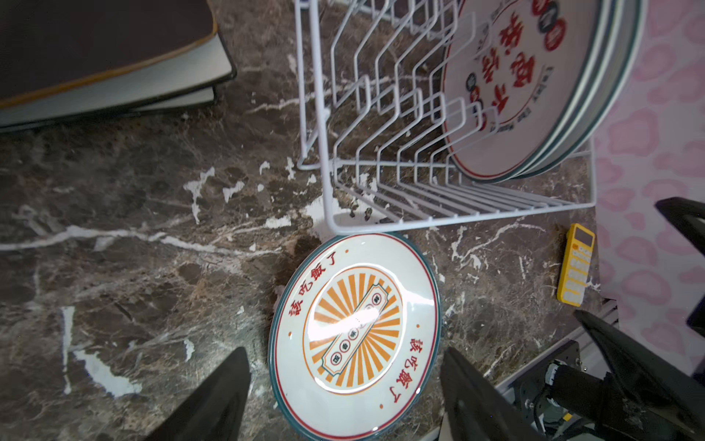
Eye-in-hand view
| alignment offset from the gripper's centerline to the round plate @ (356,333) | Right 1.6 cm / down 12.9 cm. |
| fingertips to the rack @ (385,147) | 24.0 cm. |
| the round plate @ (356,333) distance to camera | 26.0 cm. |
